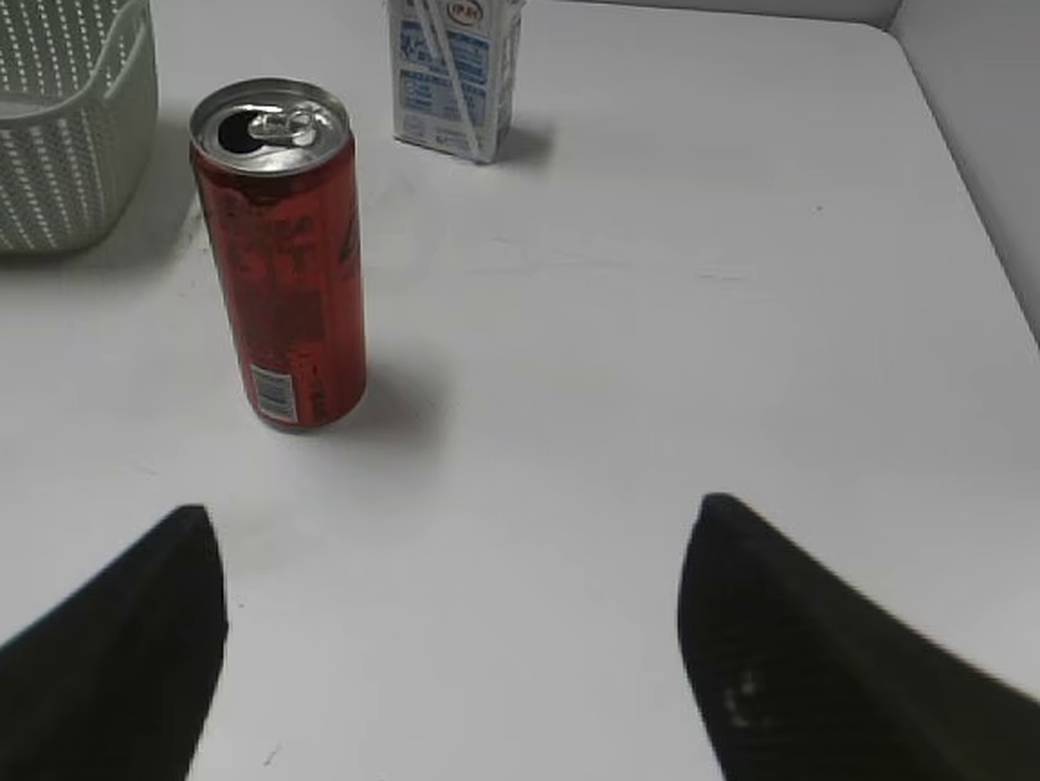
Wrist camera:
Q: How big is the can @ (273, 143) along its longest side? Answer in inches. Digits only.
A: 5.6
Q: 0.87 inches: is the can @ (273, 143) wider than that? Write 1 for yes and 0 for no.
A: 1
Q: Give me the range from the camera to the basket @ (20, 89). Answer in inches. Digits only.
A: 20.5
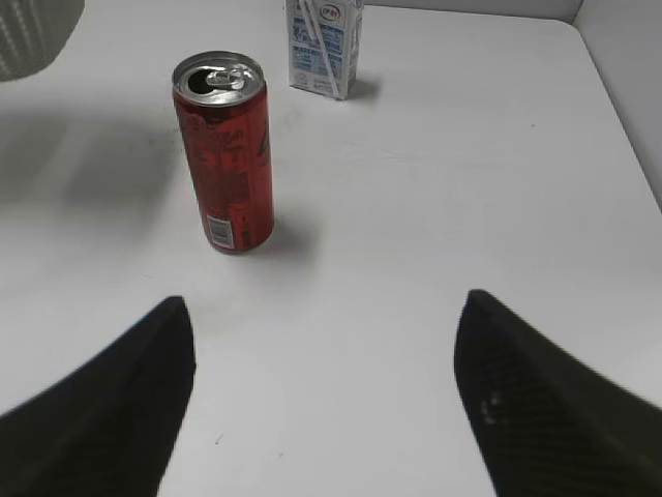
Q: Give me the range from the camera to the can @ (219, 87). Answer in inches. Digits only.
A: 11.4
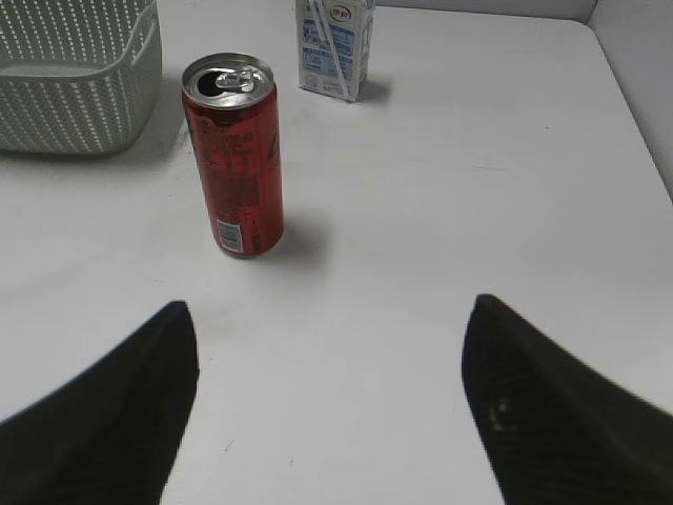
Q: Give me the range from the camera to the can @ (229, 94). Answer in inches. Digits only.
A: 11.3
